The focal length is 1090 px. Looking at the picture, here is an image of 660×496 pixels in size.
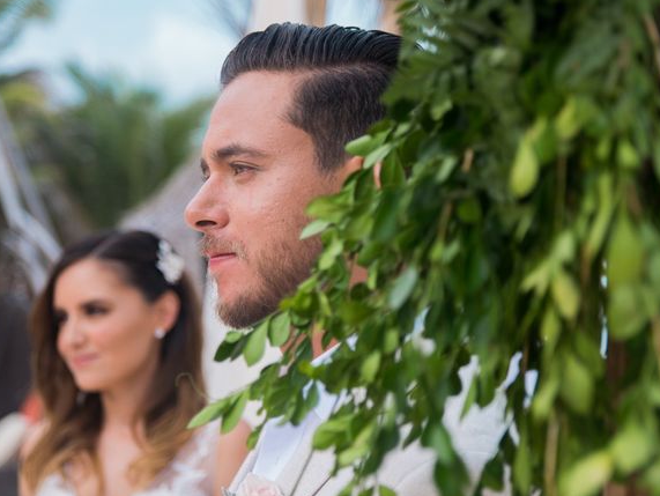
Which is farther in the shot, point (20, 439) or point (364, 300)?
point (20, 439)

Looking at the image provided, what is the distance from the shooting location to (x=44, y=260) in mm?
10814

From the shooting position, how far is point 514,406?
993 mm

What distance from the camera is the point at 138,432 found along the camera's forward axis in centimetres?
404

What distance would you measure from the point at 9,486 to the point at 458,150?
19.3ft

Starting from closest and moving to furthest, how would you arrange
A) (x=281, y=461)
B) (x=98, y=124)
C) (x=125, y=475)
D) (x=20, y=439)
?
(x=281, y=461)
(x=125, y=475)
(x=20, y=439)
(x=98, y=124)

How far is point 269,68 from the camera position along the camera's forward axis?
221cm

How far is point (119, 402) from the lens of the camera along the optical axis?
417 centimetres

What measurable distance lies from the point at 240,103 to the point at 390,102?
122cm

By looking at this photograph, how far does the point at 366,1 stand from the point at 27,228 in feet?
18.8

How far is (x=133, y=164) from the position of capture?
22447 mm

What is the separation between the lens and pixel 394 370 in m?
0.89

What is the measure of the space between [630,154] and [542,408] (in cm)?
19

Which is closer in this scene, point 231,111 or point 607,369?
point 607,369

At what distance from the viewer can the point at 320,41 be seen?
2266mm

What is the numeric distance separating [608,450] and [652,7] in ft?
1.07

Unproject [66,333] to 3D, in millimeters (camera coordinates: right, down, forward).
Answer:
(-1008, 327, 4166)

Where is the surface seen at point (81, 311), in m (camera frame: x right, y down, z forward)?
(-0.96, 0.25, 4.20)

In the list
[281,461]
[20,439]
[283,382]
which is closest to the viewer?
[283,382]

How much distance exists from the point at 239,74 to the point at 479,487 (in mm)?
1384

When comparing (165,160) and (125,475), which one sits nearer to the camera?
(125,475)

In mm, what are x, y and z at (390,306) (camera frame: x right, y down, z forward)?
(51, 50, 919)

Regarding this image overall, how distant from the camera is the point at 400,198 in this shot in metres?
0.89
